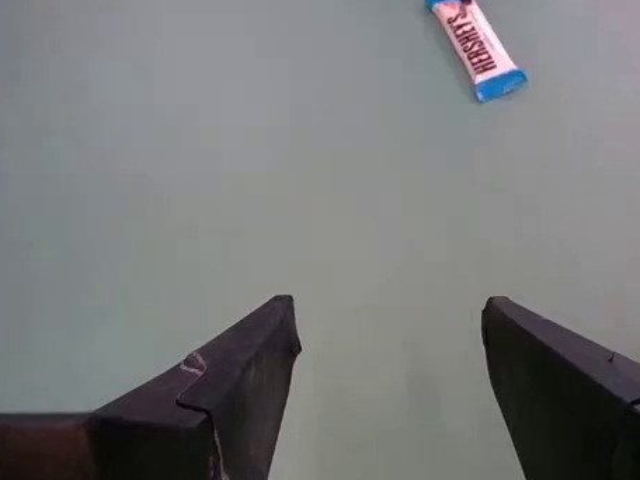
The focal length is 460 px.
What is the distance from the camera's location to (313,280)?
0.276m

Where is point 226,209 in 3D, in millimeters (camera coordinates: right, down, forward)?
(-59, -19, 300)

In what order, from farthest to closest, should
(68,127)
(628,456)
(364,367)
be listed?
(68,127) > (364,367) > (628,456)

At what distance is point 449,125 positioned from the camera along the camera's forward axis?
29.5 cm

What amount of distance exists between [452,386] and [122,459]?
0.231 meters

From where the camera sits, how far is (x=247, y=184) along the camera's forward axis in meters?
0.303

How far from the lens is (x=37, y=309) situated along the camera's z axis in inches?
11.83

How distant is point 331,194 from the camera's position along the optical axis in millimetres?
291

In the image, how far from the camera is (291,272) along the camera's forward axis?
279 millimetres

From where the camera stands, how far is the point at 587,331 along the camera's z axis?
0.788 ft

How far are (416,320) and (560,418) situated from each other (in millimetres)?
187

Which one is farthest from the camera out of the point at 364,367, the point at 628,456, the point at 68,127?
the point at 68,127

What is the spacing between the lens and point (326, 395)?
0.829 ft

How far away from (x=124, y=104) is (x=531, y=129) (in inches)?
11.21

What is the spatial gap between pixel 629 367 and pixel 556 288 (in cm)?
20.3

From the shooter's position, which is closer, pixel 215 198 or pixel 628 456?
pixel 628 456

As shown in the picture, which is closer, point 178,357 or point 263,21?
point 178,357

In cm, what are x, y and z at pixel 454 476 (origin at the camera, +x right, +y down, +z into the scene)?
(6.9, 12.2, 22.8)

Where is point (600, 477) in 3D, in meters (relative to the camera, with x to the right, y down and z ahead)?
(0.041, 0.035, 0.062)

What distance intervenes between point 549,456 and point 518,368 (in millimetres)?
16

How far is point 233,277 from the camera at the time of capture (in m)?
0.284

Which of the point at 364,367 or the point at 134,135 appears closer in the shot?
the point at 364,367

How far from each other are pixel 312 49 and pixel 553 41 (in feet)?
0.554
